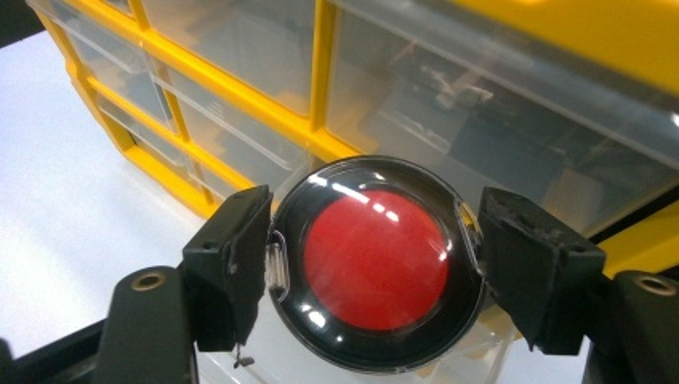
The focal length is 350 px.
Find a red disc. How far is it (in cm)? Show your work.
Location: (375, 248)
Edges: (310, 227), (441, 292)
Size in the image = √((441 − 310)² + (292 − 227)²) = 146 px
Real size ≈ 3.2 cm
Distance = focal length × real size ÷ size in the image = 350 × 3.2 ÷ 146 = 7.7 cm
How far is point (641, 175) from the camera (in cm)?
10.3
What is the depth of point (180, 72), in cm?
19.5
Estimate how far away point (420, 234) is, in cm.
8.1
